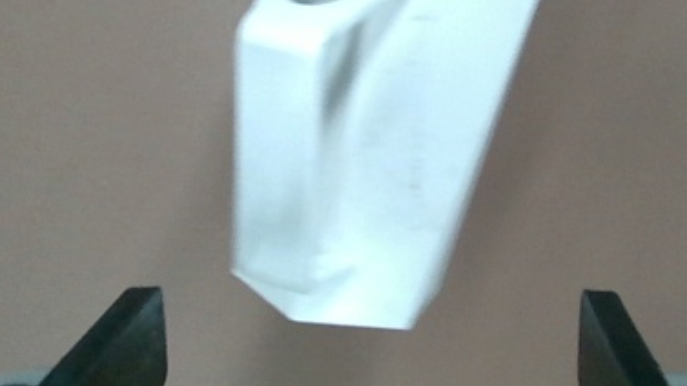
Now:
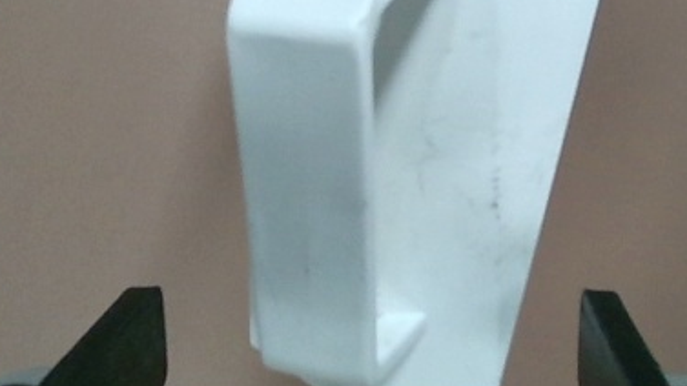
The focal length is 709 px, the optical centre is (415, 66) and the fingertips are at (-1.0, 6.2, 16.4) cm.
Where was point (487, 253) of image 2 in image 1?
[410, 222]
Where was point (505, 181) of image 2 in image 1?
[427, 170]
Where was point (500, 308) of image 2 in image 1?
[416, 264]
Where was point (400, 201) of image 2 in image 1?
[344, 176]
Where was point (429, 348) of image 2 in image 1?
[358, 285]
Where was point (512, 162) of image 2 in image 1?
[434, 158]
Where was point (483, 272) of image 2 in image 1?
[406, 235]
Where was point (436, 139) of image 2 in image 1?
[375, 133]
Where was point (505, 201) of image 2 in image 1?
[426, 185]
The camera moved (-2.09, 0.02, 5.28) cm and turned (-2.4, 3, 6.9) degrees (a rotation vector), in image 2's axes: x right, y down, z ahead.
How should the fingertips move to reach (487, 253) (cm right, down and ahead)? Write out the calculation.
Same point in image 1: (410, 222)
Lens distortion: small
With the camera's turn undone = (410, 222) rotated by (2.4, -3, -6.9) degrees = (390, 193)
Disparity in x = 390 - 487 = -97 px
Pixels from centre = 390 - 415 = -25 px
Depth = (focal length · move right - pixels from centre · move ahead) / disparity = (709 · (-2.09) - (-25) · 5.28) / (-97) = (-1481.81 - (-132)) / (-97) = -1349.81 / (-97) = 13.9 cm
Right of the camera = (x - centre x) · depth / focal length = (487 - 415) · 13.9 / 709 = 1.4 cm
Down from the camera = (y - centre y) · depth / focal length = (253 - 66) · 13.9 / 709 = 3.7 cm
From the fingertips = (right, down, depth) - fingertips = (1.4, 3.7, 13.9) - (-1.0, 6.2, 16.4) = (2.4, -2.5, -2.5) cm
Between the fingers? no
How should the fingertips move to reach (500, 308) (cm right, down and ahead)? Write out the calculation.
Same point in image 1: (416, 264)
Lens distortion: small
With the camera's turn undone = (416, 264) rotated by (2.4, -3, -6.9) degrees = (401, 233)
Disparity in x = 401 - 500 = -99 px
Pixels from centre = 401 - 415 = -14 px
Depth = (focal length · move right - pixels from centre · move ahead) / disparity = (709 · (-2.09) - (-14) · 5.28) / (-99) = (-1481.81 - (-73.92)) / (-99) = -1407.89 / (-99) = 14.2 cm
Right of the camera = (x - centre x) · depth / focal length = (500 - 415) · 14.2 / 709 = 1.7 cm
Down from the camera = (y - centre y) · depth / focal length = (308 - 66) · 14.2 / 709 = 4.8 cm
From the fingertips = (right, down, depth) - fingertips = (1.7, 4.8, 14.2) - (-1.0, 6.2, 16.4) = (2.7, -1.4, -2.2) cm
Between the fingers? maybe
